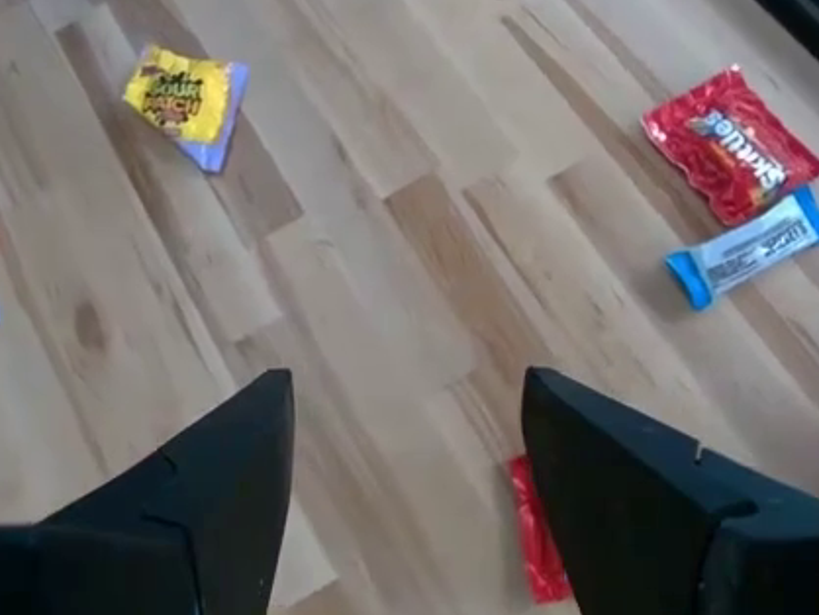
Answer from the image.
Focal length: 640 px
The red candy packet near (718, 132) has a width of 8.3 cm.
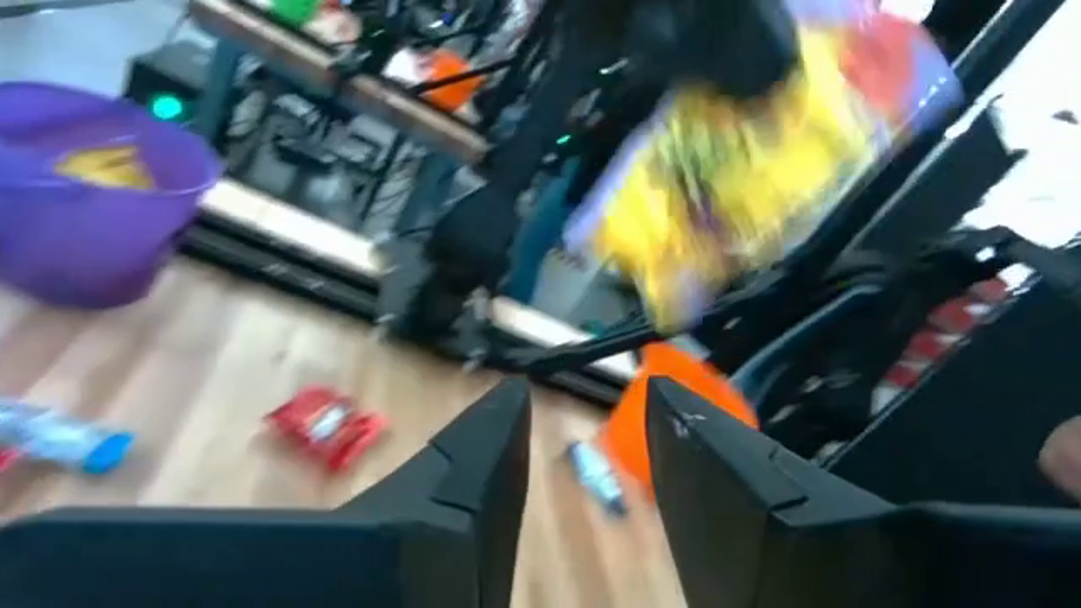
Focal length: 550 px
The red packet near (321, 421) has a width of 7.0 cm.
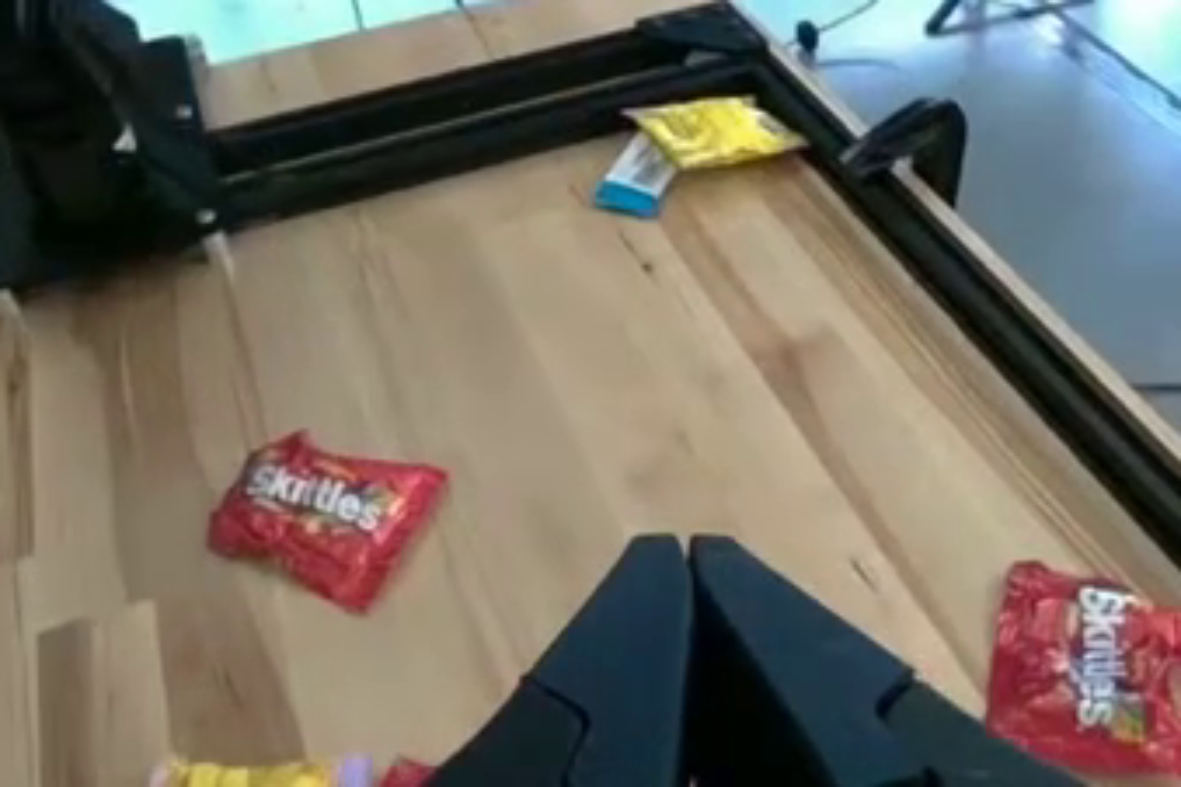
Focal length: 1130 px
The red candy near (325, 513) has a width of 5.1 cm.
